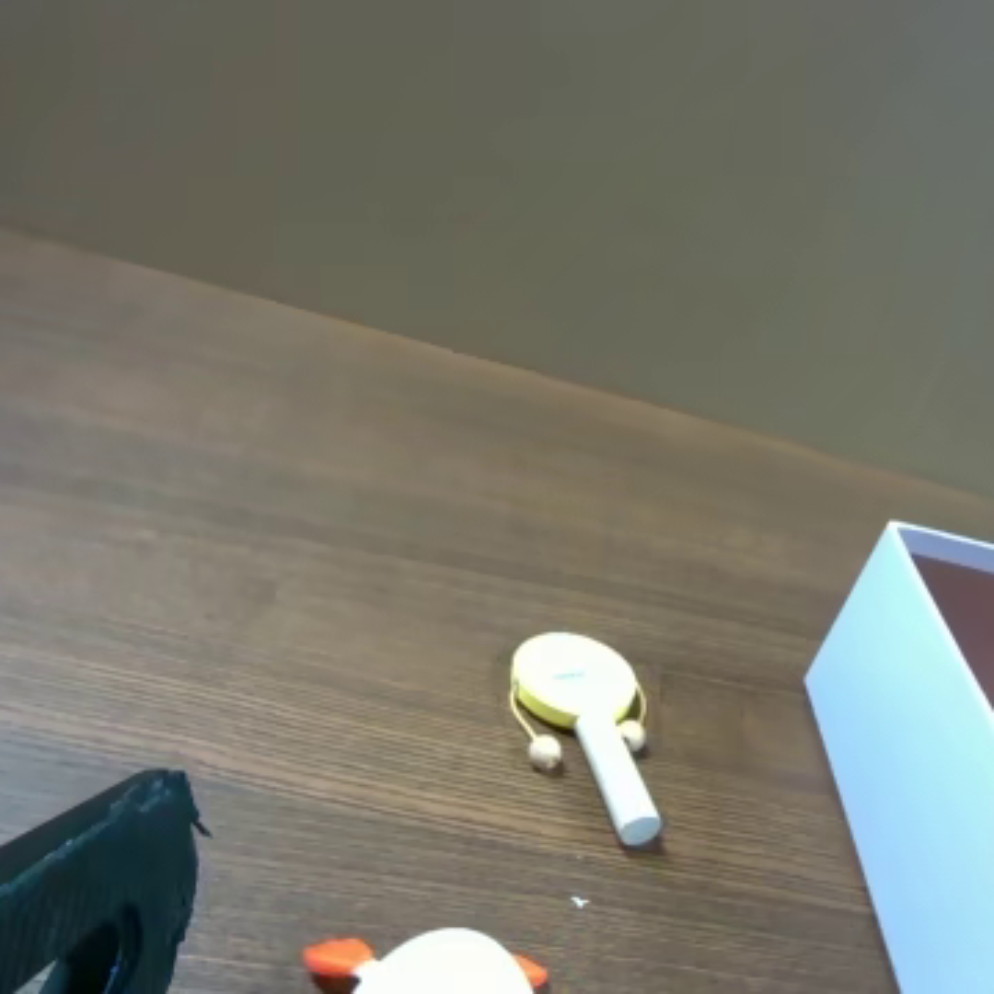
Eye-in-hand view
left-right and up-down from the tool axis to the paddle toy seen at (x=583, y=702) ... Left: 19 millimetres, then down: 146 millimetres.
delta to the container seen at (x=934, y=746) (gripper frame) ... Right: 102 millimetres, then down: 137 millimetres, then forward: 166 millimetres.
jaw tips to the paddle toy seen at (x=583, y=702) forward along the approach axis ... 200 millimetres.
